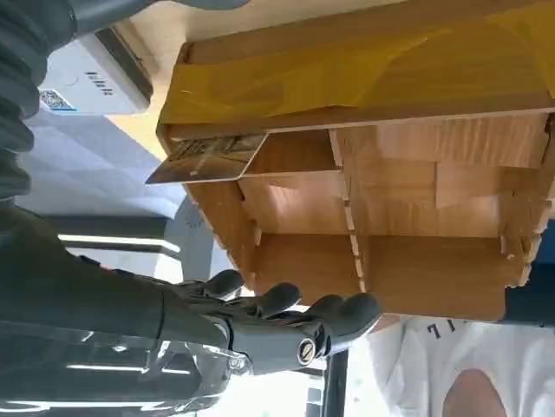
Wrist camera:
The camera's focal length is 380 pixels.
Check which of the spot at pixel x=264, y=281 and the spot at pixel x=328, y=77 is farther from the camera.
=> spot at pixel x=264, y=281
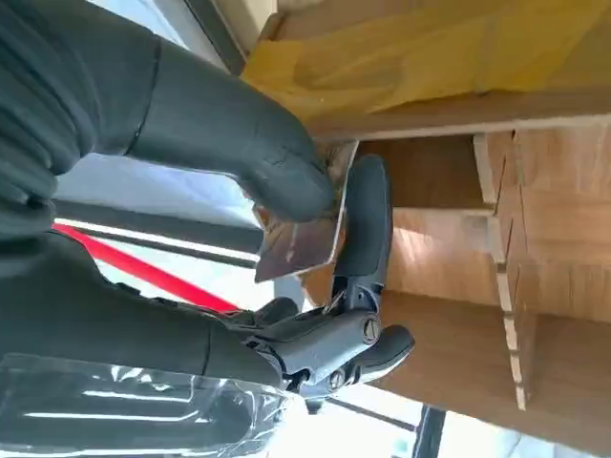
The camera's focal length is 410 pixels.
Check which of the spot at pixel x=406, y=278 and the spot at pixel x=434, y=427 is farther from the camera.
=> spot at pixel x=434, y=427
